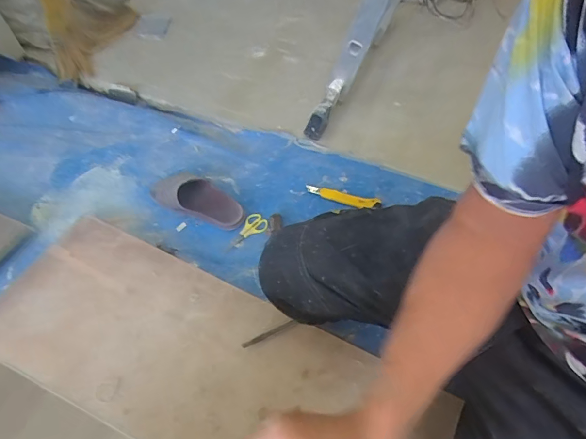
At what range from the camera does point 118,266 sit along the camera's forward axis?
30.03 inches

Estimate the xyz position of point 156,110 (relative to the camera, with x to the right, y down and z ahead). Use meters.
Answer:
(-0.404, -0.322, 1.115)

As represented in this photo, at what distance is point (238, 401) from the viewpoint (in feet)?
2.030

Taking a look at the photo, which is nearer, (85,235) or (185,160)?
(85,235)

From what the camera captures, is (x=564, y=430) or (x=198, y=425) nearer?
(x=564, y=430)

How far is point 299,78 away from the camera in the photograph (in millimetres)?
1111

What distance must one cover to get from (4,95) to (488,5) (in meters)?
1.650

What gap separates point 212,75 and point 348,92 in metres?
0.421

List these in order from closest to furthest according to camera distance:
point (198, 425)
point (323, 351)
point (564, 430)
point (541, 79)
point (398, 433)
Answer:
point (541, 79)
point (398, 433)
point (564, 430)
point (198, 425)
point (323, 351)

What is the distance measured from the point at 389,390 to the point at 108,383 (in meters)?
0.525

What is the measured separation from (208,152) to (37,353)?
1.907ft

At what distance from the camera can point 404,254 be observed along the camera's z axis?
484mm

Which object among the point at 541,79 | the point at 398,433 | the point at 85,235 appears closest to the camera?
the point at 541,79

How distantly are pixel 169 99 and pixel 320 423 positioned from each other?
1072 millimetres

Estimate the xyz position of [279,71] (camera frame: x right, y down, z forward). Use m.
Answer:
(-0.042, -0.465, 1.182)

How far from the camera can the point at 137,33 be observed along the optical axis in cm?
131.6

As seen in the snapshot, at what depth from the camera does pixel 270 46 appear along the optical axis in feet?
4.200

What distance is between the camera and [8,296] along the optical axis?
0.720m

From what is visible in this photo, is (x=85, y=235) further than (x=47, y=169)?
No

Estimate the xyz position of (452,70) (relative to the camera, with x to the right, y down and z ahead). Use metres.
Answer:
(0.544, -0.508, 1.282)

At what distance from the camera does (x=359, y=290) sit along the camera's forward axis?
1.658 feet

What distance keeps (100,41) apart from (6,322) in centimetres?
97.7

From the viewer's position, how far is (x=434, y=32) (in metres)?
1.299
